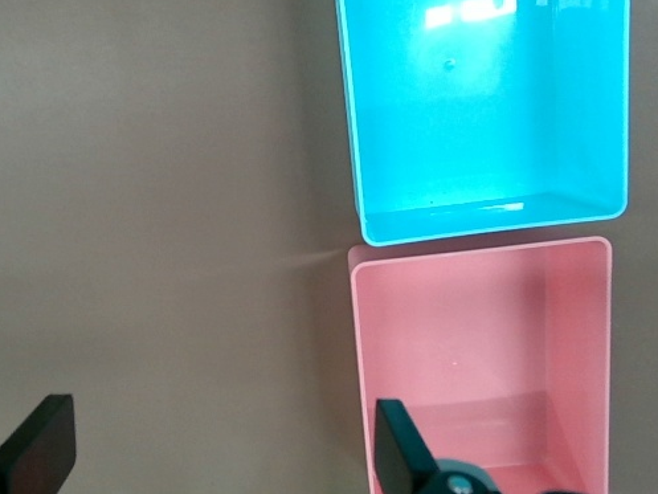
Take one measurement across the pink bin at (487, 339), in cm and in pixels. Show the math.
True size: about 25.3 cm
Opposite edges: (360, 383), (608, 364)
Size in the image = sqrt((608 - 360)^2 + (383 - 364)^2) = 249 px
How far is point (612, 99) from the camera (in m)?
0.454
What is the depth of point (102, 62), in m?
0.545
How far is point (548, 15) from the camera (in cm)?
52.1
